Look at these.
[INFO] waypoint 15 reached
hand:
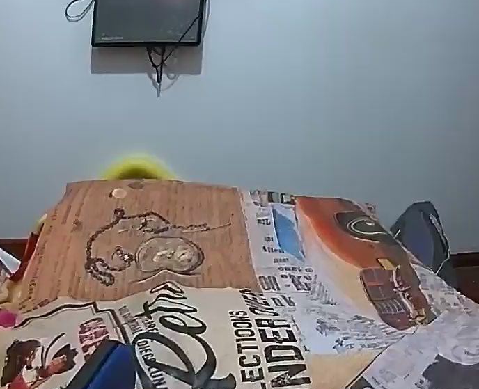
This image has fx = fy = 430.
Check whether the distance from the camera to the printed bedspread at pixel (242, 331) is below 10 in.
no
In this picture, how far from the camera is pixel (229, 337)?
18.3 in
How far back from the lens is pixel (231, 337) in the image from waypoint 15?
18.2 in
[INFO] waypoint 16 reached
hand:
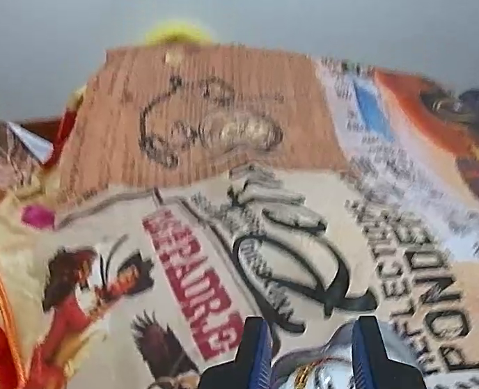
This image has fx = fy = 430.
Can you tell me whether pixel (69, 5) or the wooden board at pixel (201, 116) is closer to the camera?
the wooden board at pixel (201, 116)
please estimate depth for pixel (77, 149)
22.4 in
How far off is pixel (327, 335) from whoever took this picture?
11.9 in
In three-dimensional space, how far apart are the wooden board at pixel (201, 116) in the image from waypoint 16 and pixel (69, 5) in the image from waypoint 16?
38.8 in
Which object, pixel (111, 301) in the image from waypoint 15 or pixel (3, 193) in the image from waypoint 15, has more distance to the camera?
pixel (3, 193) in the image from waypoint 15
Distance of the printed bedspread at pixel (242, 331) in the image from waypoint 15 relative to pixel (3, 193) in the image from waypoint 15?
58.0 in
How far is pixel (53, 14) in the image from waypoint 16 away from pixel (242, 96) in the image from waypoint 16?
39.2 in
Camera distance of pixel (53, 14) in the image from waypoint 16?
51.6 in
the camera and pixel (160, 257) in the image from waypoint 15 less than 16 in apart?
no
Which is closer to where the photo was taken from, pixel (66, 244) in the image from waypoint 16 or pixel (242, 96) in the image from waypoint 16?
pixel (66, 244) in the image from waypoint 16
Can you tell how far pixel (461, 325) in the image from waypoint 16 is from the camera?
11.9 in
